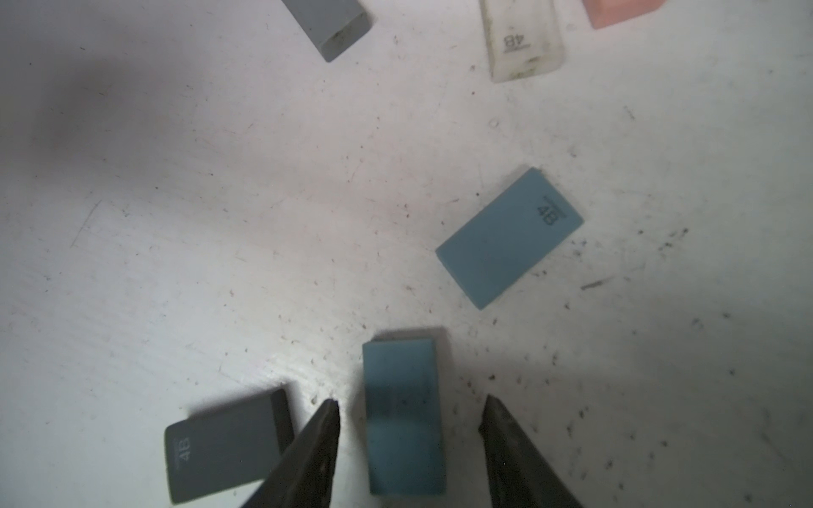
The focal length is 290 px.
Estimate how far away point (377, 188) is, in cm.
11.6
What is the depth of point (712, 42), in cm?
10.6
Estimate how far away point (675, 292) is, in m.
0.095
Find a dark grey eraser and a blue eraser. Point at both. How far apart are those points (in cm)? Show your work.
Dark grey eraser: at (220, 453), depth ~ 10.0 cm
Blue eraser: at (402, 413), depth ~ 9.4 cm
Offset in the image plane ~ 6.6 cm
Depth offset = 10.0 - 9.4 = 0.6 cm
Distance = sqrt(offset in the image plane**2 + depth offset**2) = sqrt(6.6**2 + 0.6**2) = 6.6 cm
